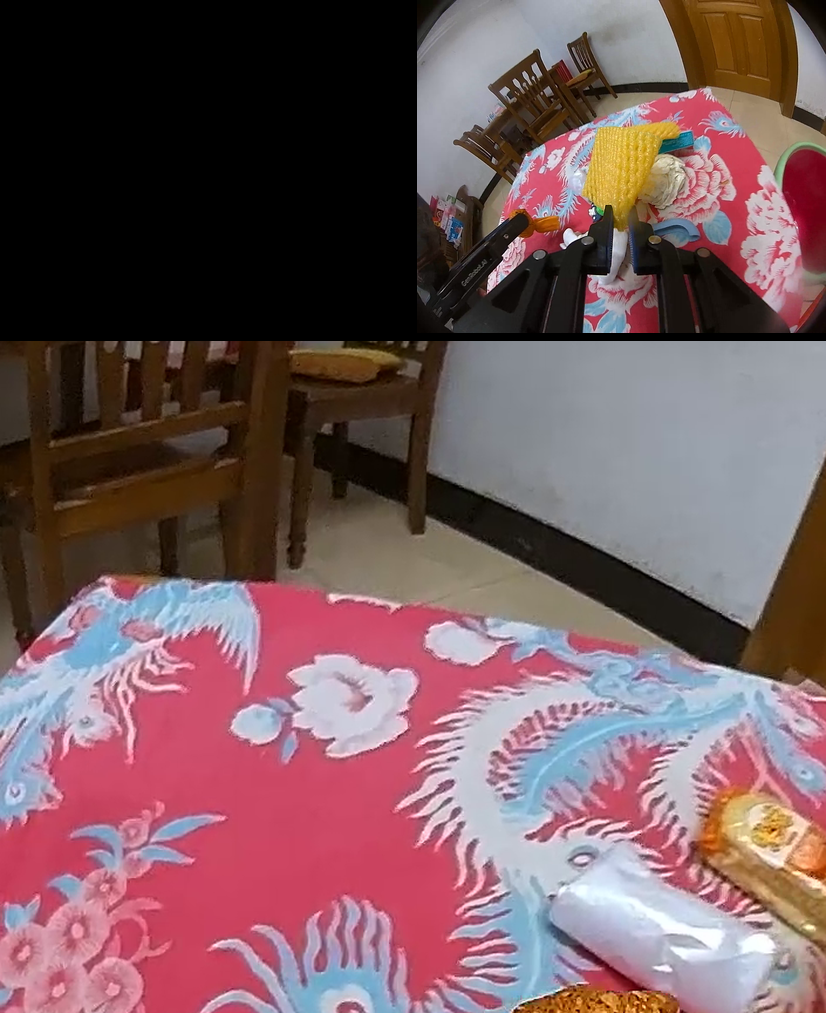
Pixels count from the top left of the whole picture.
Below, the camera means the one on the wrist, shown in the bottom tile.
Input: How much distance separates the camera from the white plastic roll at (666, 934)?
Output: Around 19.7 cm
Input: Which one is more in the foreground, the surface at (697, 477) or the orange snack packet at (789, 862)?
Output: The orange snack packet at (789, 862)
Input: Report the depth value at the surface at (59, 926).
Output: Around 21.1 cm
